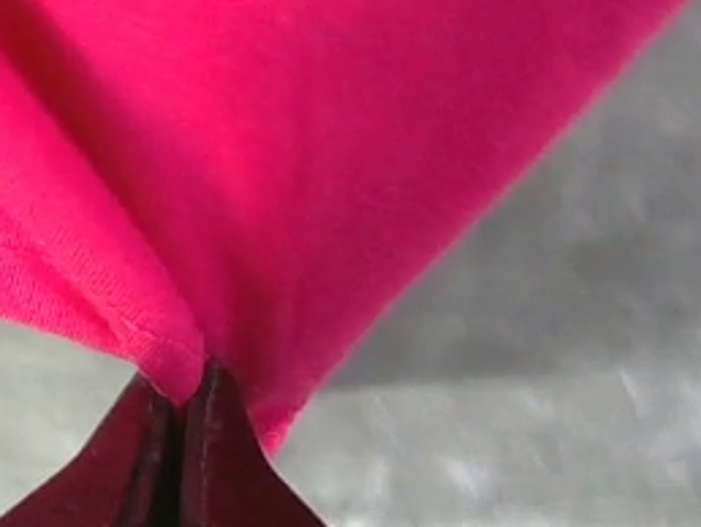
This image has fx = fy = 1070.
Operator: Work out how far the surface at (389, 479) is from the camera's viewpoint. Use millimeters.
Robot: The surface at (389, 479) sits about 170 mm away.
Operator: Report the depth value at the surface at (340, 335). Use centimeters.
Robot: That's 14.0 cm.
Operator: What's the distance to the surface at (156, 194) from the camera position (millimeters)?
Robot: 121 mm or so.
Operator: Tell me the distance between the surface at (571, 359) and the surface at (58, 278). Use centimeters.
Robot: Somewhere around 7.1 cm.
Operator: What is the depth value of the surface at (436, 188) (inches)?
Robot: Roughly 4.9 in.
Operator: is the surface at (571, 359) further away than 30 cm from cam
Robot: No
